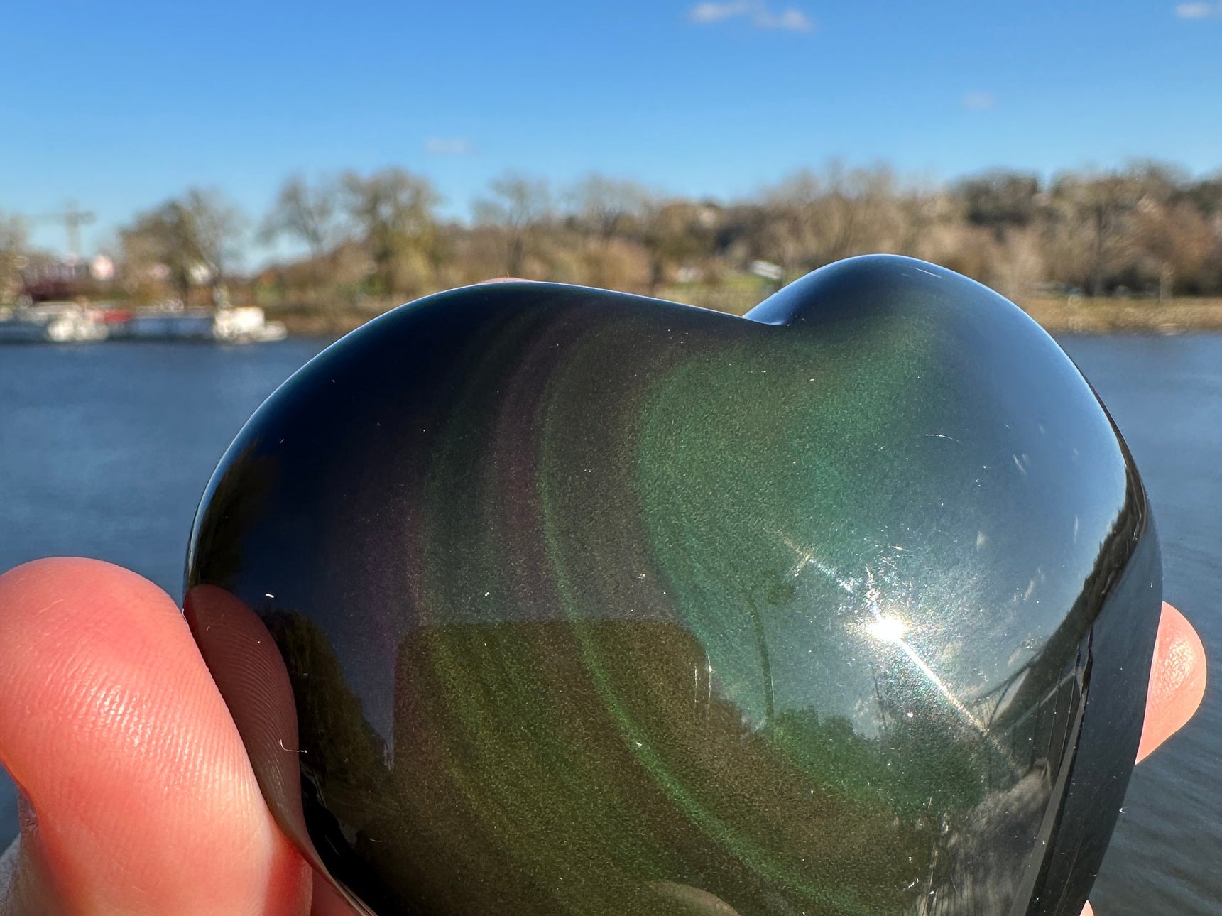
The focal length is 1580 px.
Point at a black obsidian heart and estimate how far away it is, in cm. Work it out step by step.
Pixel: (702, 677)
Edge pixels: (231, 449), (1093, 877)
Apparent size = √((1093 - 231)² + (877 - 449)²) = 962 px
True size ≈ 8.7 cm
Distance = focal length · true size / apparent size = 1580 · 8.7 / 962 = 14.3 cm
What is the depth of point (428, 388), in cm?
14.4
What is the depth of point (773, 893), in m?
0.142
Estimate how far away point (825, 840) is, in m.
0.142
